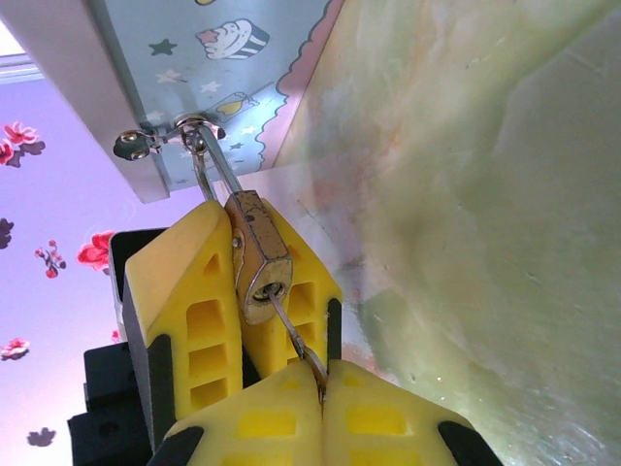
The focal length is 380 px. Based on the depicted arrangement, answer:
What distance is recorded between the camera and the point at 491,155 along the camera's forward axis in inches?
2.59

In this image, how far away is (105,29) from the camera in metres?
0.082

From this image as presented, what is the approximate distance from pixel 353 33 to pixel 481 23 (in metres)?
0.045

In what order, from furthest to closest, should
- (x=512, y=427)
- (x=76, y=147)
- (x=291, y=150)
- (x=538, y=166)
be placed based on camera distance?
(x=76, y=147) > (x=291, y=150) > (x=512, y=427) > (x=538, y=166)

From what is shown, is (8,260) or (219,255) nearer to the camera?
(219,255)

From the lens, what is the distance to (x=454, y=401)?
3.93 inches

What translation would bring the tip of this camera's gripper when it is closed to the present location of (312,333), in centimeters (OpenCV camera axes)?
(-0.2, -0.5, 2.8)

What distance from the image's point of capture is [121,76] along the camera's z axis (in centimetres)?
9.8

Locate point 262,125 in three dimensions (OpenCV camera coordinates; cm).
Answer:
(-2.1, -4.5, 15.9)

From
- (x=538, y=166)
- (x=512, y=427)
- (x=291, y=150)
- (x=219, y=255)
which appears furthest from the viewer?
(x=291, y=150)

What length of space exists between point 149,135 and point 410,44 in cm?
9.4

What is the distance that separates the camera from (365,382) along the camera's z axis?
7.8 cm

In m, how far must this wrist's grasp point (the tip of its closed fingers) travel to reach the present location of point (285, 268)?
0.029

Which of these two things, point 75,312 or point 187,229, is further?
point 75,312

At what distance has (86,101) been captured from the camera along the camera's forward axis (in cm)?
10.1

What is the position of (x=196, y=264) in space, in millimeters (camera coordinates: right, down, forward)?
(-30, 8, 98)

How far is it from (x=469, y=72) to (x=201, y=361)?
0.309 ft

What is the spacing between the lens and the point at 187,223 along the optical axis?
0.351 ft

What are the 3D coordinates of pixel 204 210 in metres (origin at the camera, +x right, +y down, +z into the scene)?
(-0.031, -0.007, 0.106)

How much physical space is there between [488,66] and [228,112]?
97mm

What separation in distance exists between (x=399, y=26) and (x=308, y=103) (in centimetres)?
6.5

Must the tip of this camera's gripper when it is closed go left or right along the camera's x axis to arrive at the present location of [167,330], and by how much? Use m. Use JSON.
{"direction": "left", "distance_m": 0.039}

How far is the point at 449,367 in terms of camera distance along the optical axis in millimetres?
98

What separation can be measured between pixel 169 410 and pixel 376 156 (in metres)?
0.088

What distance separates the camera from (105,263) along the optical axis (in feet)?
2.360

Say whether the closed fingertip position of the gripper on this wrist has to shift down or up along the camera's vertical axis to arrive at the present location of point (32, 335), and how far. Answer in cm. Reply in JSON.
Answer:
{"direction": "down", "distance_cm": 14.7}
